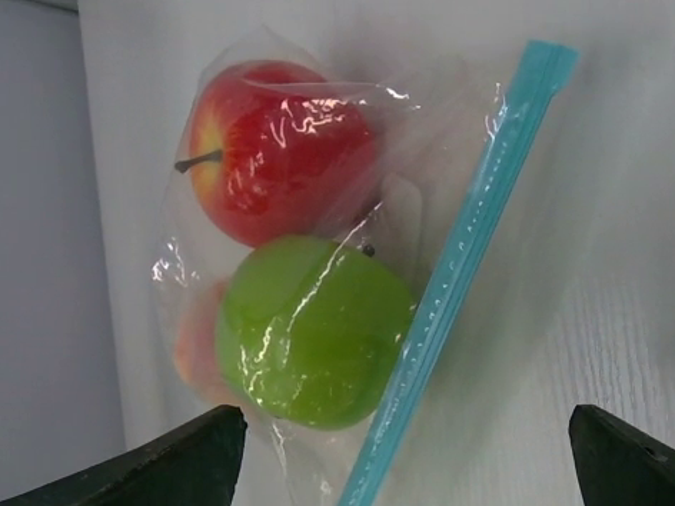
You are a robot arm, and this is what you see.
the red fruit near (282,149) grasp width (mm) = 83
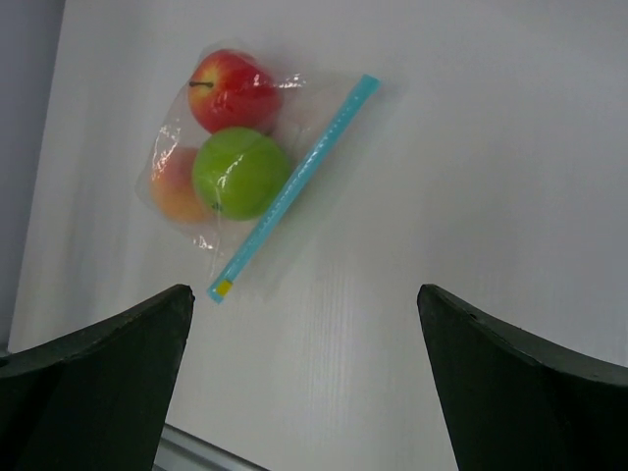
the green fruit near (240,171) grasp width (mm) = 75
